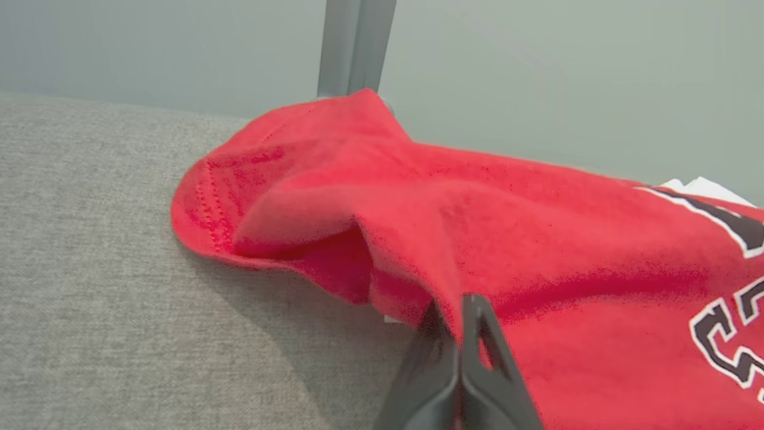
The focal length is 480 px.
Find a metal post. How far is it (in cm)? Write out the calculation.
Location: (359, 14)
Edge pixels: (324, 16), (391, 23)
Span in the image = sqrt((391 - 324)**2 + (23 - 16)**2) = 67 px
Actual span ~ 6.9 cm
Depth = focal length * actual span / span in the image = 480 * 6.9 / 67 = 49.4 cm
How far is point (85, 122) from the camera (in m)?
0.206
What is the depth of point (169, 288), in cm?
14.8
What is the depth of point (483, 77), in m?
0.564
